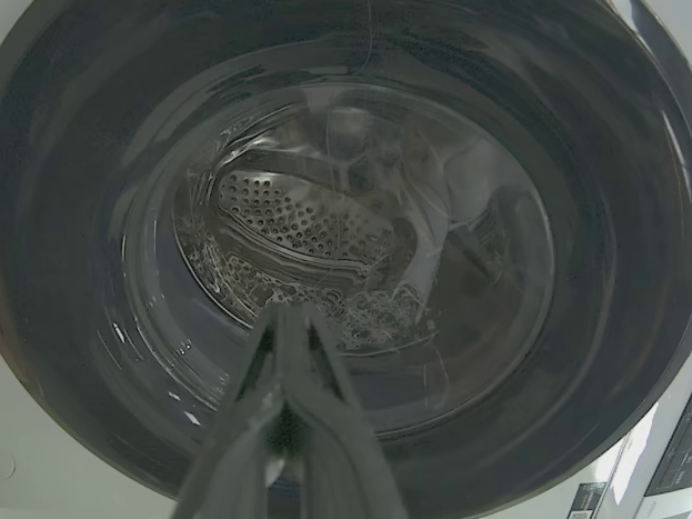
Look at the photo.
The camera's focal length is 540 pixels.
<question>What distance is there between the surface at (x=150, y=391) and the surface at (x=150, y=457)?</question>
<answer>0.066 m.</answer>
<question>What distance is there between the surface at (x=230, y=141) and the surface at (x=8, y=158)?</question>
<answer>0.135 m.</answer>
<question>What distance is there between the surface at (x=621, y=291) and the surface at (x=52, y=295)?</question>
<answer>0.377 m.</answer>
<question>what is distance of the surface at (x=150, y=457) to the camera</question>
<answer>0.447 m.</answer>
<question>What's nearer the camera in this picture, the surface at (x=230, y=141) or the surface at (x=11, y=467)?</question>
<answer>The surface at (x=230, y=141).</answer>
<question>is the surface at (x=150, y=391) closer than 0.8 m to the camera
(yes/no)</question>
<answer>Yes.</answer>
